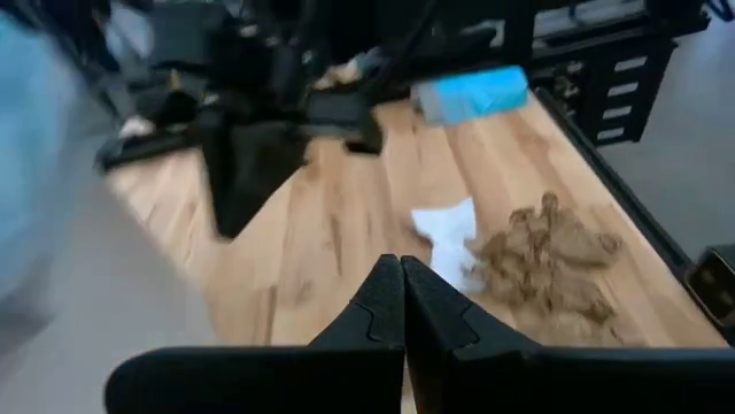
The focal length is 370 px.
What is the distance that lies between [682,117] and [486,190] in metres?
1.653

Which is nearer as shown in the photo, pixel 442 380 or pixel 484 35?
pixel 442 380

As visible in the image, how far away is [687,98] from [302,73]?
2.020 m

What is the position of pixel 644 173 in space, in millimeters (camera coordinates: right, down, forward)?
(1026, -142, 1378)

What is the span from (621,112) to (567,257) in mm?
463

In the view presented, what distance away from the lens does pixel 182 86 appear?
267 millimetres

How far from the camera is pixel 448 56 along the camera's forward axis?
0.617 m

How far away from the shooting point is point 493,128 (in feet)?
1.674

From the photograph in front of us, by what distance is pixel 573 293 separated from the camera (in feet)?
0.987

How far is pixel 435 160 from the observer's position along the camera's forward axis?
488 mm

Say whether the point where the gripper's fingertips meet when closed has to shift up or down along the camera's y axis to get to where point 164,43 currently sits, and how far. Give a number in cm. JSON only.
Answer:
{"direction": "up", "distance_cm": 11.2}

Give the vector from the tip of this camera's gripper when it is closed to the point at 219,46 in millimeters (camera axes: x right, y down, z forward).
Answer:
(-92, -108, 91)

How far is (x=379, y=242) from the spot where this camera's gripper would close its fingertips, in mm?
302

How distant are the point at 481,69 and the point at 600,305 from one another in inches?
16.73

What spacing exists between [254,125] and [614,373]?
9.50 inches

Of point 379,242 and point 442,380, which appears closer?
point 442,380

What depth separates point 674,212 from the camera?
123.6 centimetres

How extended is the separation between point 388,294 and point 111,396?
5.2 centimetres

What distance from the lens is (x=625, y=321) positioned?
29.6cm

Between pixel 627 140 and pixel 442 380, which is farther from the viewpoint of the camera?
pixel 627 140

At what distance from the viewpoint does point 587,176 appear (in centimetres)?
41.1

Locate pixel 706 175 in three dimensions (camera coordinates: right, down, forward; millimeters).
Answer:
(1195, -127, 1308)

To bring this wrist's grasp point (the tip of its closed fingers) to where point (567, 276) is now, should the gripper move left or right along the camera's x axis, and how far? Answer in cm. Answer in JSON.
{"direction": "right", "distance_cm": 15.4}

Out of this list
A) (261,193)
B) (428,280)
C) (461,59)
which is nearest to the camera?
(428,280)

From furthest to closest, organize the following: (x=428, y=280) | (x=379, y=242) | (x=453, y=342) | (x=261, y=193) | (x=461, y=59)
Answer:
(x=461, y=59) → (x=379, y=242) → (x=261, y=193) → (x=428, y=280) → (x=453, y=342)

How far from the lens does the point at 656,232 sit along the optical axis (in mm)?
344

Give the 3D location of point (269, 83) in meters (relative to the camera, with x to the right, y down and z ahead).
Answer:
(-0.065, -0.083, 0.240)
